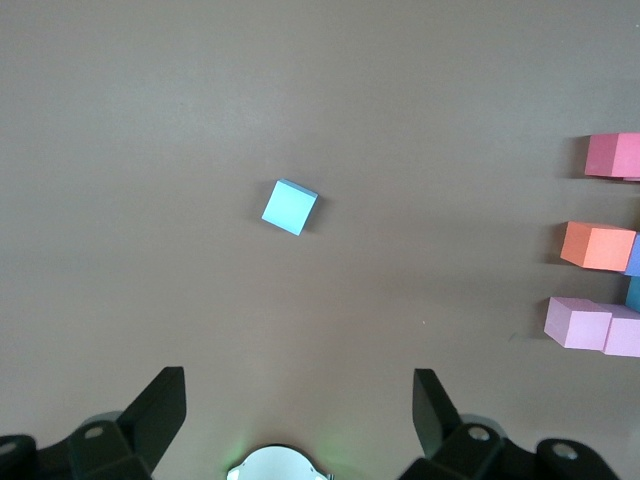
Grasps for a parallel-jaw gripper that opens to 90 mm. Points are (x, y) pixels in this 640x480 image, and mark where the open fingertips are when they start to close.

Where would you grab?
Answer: [[267, 193], [315, 216]]

